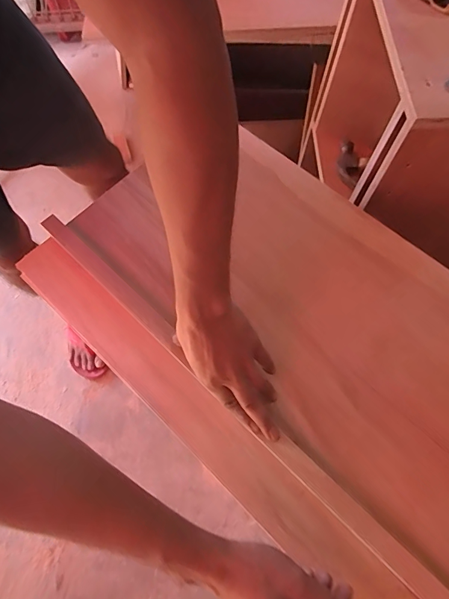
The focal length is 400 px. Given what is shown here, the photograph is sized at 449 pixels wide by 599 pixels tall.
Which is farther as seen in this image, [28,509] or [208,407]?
[208,407]

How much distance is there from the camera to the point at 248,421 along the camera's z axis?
475 mm

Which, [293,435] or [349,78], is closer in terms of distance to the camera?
[293,435]

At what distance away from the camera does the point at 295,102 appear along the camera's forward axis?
1.251 m

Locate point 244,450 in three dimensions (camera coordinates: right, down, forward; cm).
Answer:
(2.3, 18.5, 49.3)

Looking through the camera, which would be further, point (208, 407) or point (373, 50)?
point (373, 50)

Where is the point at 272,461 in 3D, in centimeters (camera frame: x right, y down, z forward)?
(5.7, 19.4, 48.4)

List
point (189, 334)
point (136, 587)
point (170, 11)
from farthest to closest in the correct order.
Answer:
point (136, 587) > point (189, 334) > point (170, 11)

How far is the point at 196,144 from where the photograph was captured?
0.912 feet

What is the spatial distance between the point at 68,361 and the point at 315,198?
828 mm

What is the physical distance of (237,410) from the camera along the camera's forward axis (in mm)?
476

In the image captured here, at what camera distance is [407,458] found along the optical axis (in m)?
0.492

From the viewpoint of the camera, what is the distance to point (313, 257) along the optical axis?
0.583 metres

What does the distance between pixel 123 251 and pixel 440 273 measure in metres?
0.456

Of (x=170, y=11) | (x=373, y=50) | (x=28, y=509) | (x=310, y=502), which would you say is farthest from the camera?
(x=373, y=50)

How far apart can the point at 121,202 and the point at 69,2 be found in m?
1.378

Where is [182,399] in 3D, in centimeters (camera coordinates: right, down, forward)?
(-5.7, 13.0, 52.1)

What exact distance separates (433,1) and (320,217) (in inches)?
14.42

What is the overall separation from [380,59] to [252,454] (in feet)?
2.468

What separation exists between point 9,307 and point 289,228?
101.9cm

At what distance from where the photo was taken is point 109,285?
556mm

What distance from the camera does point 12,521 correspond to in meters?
0.289

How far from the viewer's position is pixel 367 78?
0.816m
